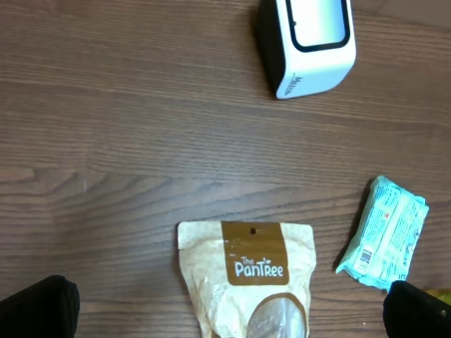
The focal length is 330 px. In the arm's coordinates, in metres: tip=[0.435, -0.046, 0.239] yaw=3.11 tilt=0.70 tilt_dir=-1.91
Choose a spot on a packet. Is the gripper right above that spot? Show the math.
Packet: at (245, 260)
Going straight down, the gripper lands at: (165, 261)
Error right in the picture ≈ 0.074 m
Error up in the picture ≈ 0.001 m
Picture right, in the arm's axes = (cos(yaw), sin(yaw)) = (cos(3.11), sin(3.11)) = (-1.000, 0.032)
Picture up, in the arm's axes = (-sin(yaw), cos(yaw)) = (-0.032, -1.000)
Move = error right · picture right + error up · picture up = 0.074 · (-1.000, 0.032) + 0.001 · (-0.032, -1.000) = (-0.074, 0.001) m
New position = tip + move = (0.435, -0.046) + (-0.074, 0.001) = (0.361, -0.045) m
Distance to move = √((-0.074)² + 0.001²) = 0.074 m
Lined up (within 0.02 m)? 0.074 ≥ 0.02, so no
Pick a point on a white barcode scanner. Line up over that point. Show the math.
White barcode scanner: at (303, 30)
Going straight down, the gripper lands at: (165, 261)
Error right in the picture ≈ 0.122 m
Error up in the picture ≈ 0.233 m
Picture right, in the arm's axes = (cos(yaw), sin(yaw)) = (cos(3.11), sin(3.11)) = (-1.000, 0.032)
Picture up, in the arm's axes = (-sin(yaw), cos(yaw)) = (-0.032, -1.000)
Move = error right · picture right + error up · picture up = 0.122 · (-1.000, 0.032) + 0.233 · (-0.032, -1.000) = (-0.129, -0.229) m
New position = tip + move = (0.435, -0.046) + (-0.129, -0.229) = (0.306, -0.275) m
Distance to move = √((-0.129)² + (-0.229)²) = 0.263 m
Lined up before moving (within 0.02 m)? 0.263 ≥ 0.02, so no
